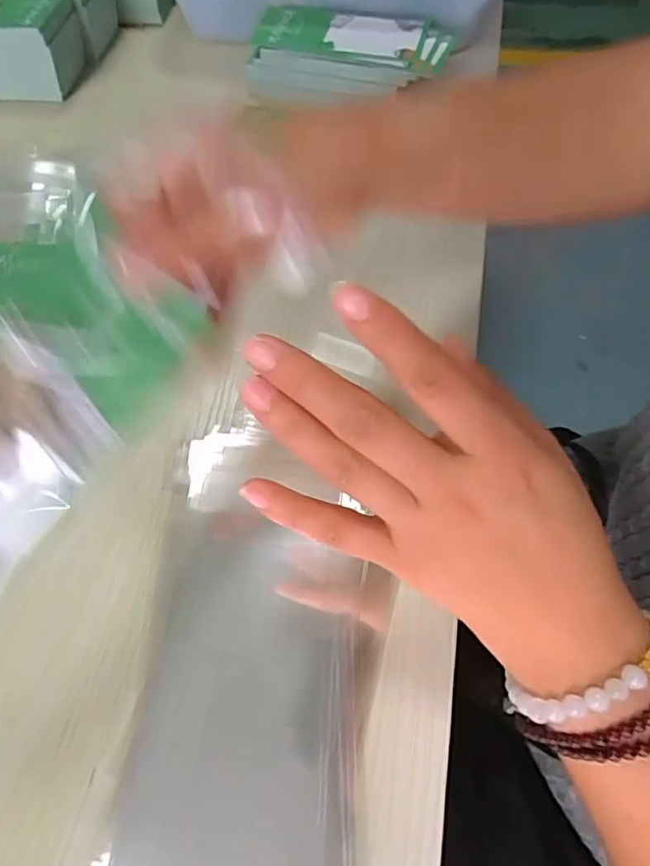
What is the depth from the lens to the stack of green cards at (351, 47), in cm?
45.7
